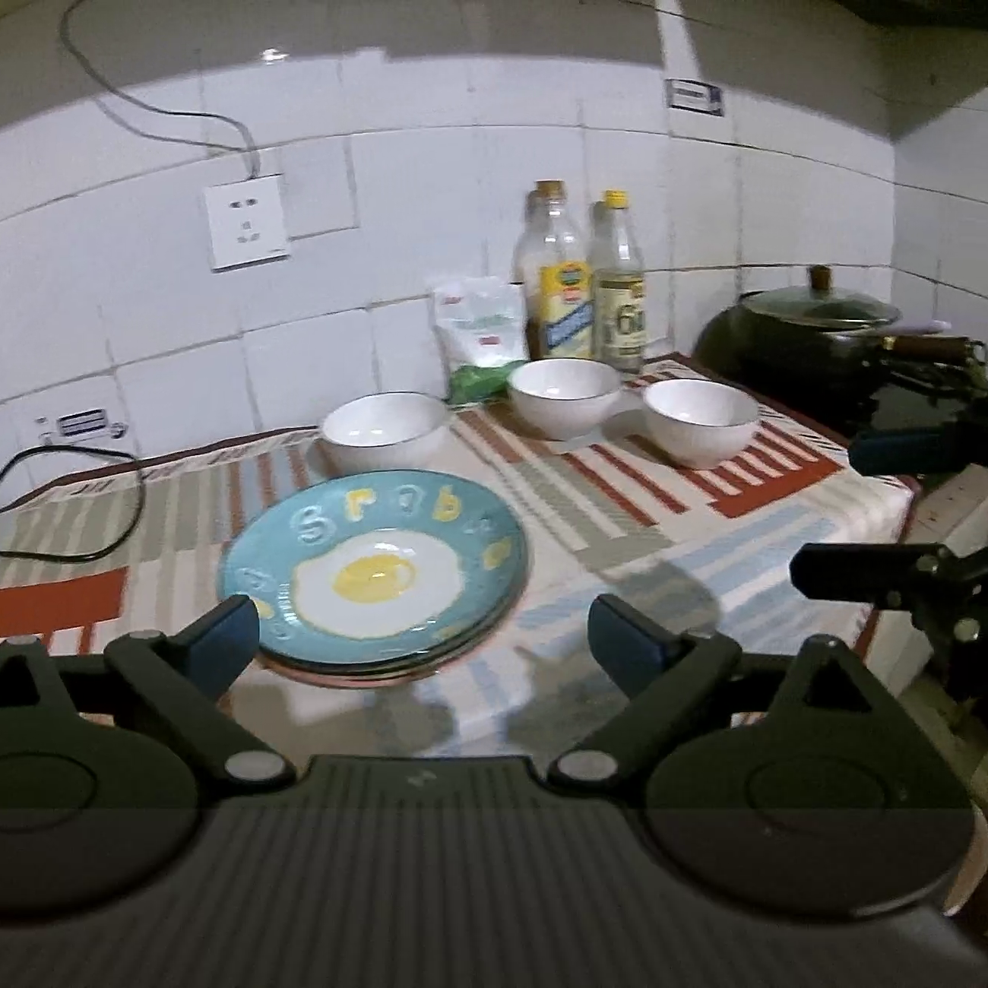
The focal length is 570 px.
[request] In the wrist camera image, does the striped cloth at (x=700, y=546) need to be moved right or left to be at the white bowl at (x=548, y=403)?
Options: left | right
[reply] left
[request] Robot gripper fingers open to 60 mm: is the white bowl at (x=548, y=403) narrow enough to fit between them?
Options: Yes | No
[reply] No
